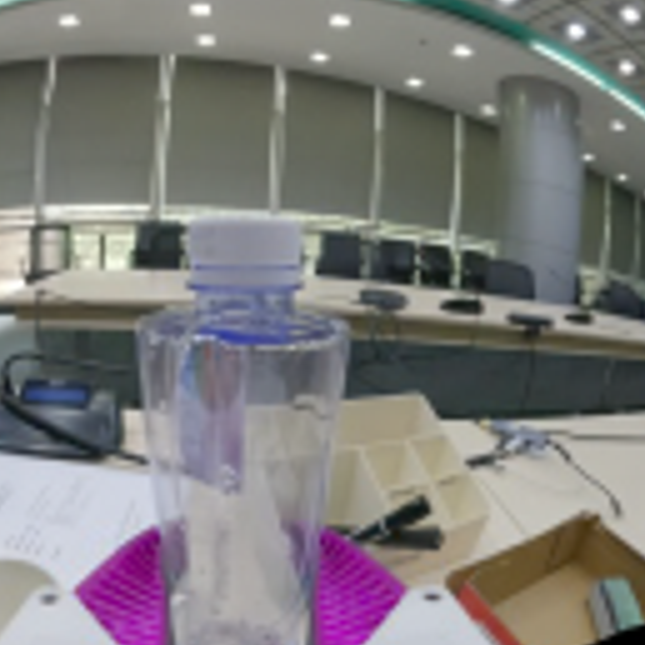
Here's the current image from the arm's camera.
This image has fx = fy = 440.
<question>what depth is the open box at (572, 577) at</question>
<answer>0.35 m</answer>
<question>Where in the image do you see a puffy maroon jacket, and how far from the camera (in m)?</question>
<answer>Not visible</answer>
